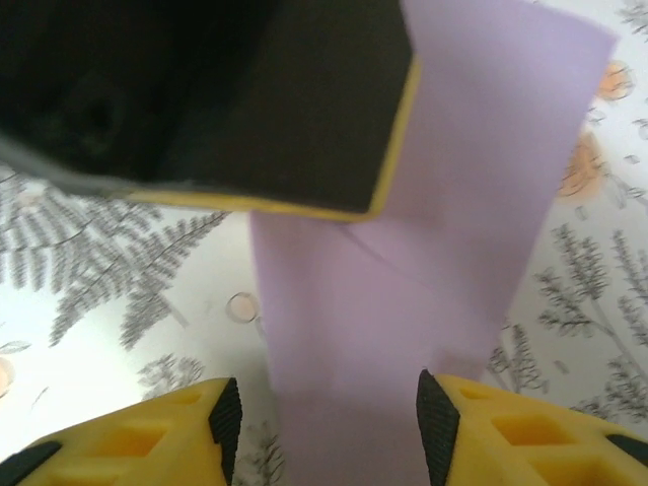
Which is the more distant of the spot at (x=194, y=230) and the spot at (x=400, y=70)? the spot at (x=194, y=230)
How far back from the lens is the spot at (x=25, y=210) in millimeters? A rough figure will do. 111 mm
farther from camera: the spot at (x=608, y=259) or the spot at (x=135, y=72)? the spot at (x=608, y=259)
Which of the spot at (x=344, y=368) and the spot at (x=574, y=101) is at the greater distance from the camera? the spot at (x=574, y=101)
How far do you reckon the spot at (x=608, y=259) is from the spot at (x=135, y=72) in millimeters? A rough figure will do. 145 mm
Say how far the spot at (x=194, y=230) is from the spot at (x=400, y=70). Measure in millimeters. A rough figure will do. 73 mm
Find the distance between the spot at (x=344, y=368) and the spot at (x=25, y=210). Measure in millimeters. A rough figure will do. 101 mm
